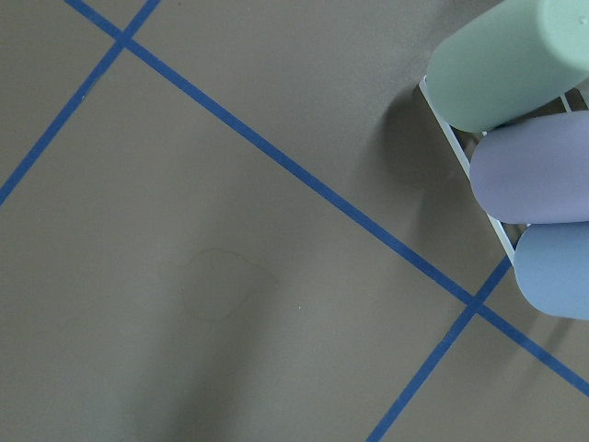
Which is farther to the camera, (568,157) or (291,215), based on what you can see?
(291,215)

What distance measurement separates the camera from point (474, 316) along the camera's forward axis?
38.1 centimetres

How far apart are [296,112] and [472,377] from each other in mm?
286

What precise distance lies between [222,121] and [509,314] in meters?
0.312

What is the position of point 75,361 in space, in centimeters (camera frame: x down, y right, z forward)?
(12.8, -19.7, 38.1)

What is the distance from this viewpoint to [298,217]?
0.384 metres

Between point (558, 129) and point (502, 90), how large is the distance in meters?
0.040

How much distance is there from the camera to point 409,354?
0.381 metres

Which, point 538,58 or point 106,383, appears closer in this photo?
point 538,58

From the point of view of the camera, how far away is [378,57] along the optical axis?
1.269 ft

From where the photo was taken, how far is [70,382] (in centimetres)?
38.0

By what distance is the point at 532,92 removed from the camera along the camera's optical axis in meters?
0.255

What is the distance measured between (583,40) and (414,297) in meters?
0.233

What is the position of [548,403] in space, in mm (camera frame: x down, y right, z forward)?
(165, 227, 379)

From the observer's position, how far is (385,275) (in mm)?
383

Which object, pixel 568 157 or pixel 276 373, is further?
pixel 276 373

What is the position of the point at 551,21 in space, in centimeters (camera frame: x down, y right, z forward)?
(-10.6, 13.8, 22.6)

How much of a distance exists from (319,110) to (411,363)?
0.796 feet

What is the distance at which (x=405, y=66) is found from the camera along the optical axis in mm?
387

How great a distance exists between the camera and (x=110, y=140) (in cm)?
38.6

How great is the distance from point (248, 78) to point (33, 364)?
323 mm
